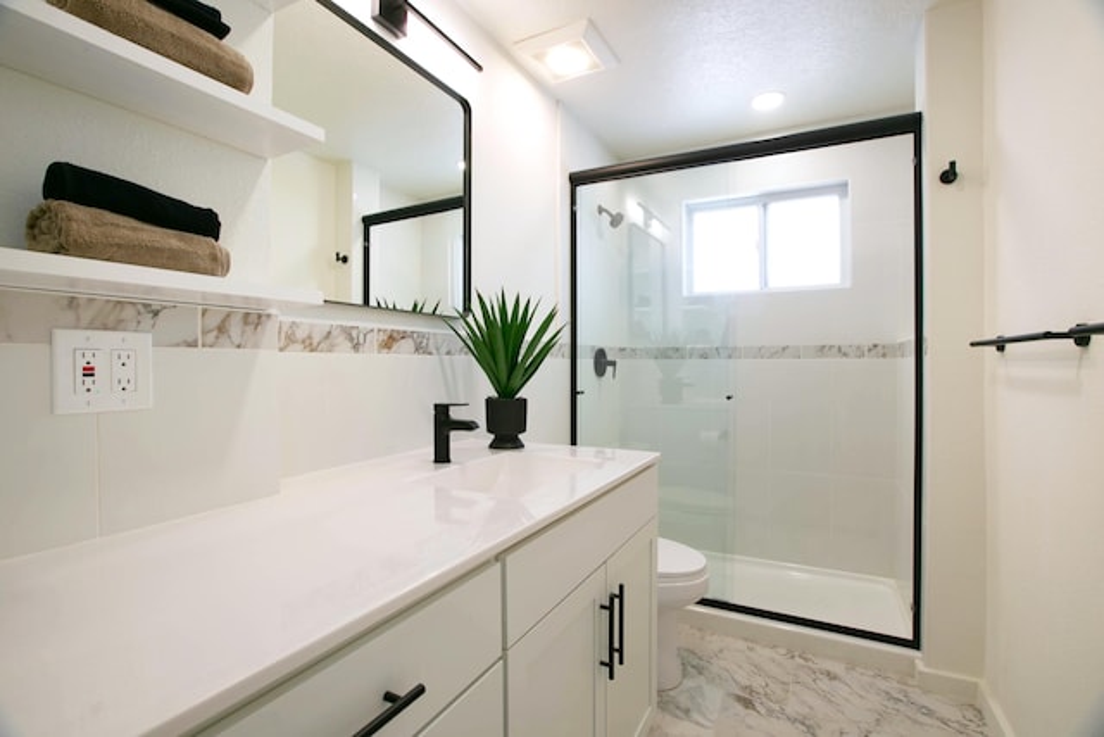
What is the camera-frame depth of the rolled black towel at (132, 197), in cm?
67.7
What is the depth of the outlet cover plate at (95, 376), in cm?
75.7
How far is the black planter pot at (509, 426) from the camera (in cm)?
151.8
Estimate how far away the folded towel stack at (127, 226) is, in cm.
66.8
